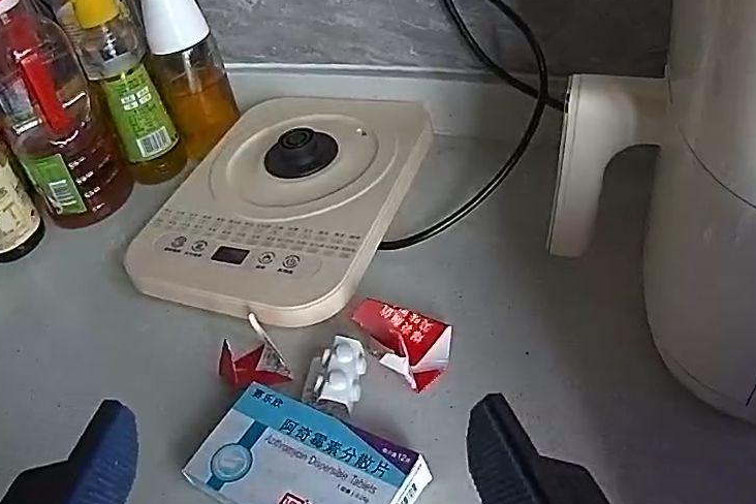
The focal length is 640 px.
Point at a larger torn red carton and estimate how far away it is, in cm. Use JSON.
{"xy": [416, 341], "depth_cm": 34.7}
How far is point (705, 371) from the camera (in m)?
0.255
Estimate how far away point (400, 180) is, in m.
0.433
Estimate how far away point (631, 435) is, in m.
0.280
